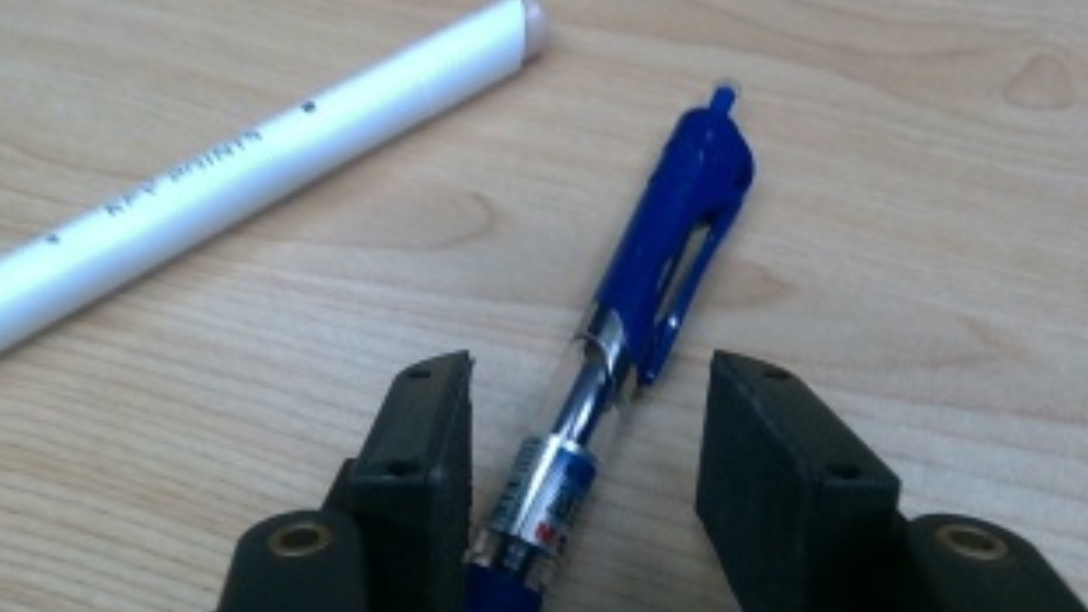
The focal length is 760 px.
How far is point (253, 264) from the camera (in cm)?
13.3
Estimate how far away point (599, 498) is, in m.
0.113
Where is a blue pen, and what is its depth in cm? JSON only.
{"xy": [596, 428], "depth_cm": 10.9}
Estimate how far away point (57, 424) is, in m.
0.123
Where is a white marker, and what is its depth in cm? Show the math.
Pixel: (155, 190)
Endpoints: (136, 187), (172, 256)
Size in pixels = √((172 - 136)² + (256 - 187)²) = 78 px
True size ≈ 1.2 cm
Distance from the camera = focal length × true size / size in pixels = 760 × 1.2 / 78 = 11.7 cm
